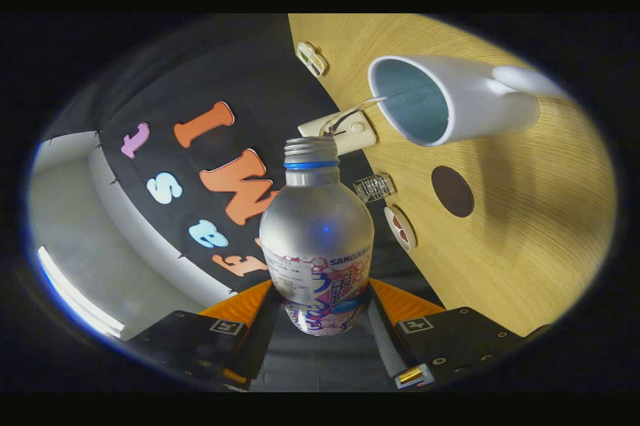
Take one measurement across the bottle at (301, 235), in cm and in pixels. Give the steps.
Actual span ~ 6.2 cm
Opposite edges: (259, 235), (373, 235)
Span in the image = 373 - 259 = 114 px
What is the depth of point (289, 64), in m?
0.562
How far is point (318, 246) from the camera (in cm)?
9.3
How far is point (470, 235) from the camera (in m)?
0.245
